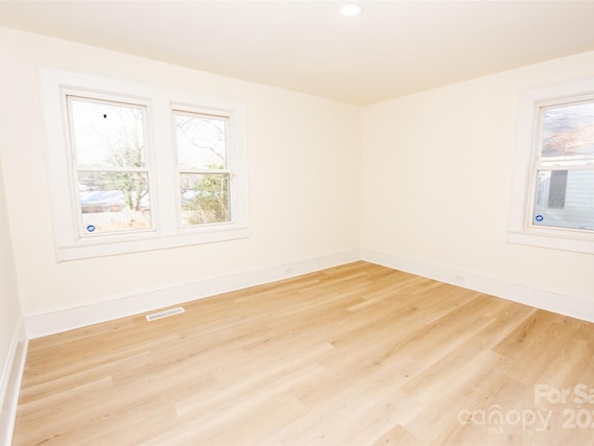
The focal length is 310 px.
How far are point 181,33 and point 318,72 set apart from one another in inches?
56.5

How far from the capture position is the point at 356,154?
4895mm

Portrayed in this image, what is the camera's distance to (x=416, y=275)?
4.26 m

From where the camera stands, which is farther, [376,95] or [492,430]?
[376,95]

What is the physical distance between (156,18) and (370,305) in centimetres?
312

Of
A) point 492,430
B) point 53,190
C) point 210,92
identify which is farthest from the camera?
point 210,92

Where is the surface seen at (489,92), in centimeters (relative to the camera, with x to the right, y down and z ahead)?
(213, -144, 338)

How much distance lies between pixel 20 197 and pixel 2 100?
74 centimetres

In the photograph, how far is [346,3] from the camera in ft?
6.76

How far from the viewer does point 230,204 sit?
3797 millimetres

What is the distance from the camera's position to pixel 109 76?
286cm

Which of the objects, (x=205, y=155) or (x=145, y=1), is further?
(x=205, y=155)

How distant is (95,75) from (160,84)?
1.75ft

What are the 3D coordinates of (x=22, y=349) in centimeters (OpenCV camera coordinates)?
(-209, 96, 246)

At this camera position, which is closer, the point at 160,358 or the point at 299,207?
the point at 160,358

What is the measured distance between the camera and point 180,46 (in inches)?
108

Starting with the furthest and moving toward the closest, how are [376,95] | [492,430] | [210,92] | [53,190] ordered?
[376,95]
[210,92]
[53,190]
[492,430]

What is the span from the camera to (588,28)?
7.57 feet

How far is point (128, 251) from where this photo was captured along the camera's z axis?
122 inches

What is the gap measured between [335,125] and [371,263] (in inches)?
85.9

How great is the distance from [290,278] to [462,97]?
308 cm

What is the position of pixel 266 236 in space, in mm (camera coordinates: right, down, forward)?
(-387, 175, 4068)

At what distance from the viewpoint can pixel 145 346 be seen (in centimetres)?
256
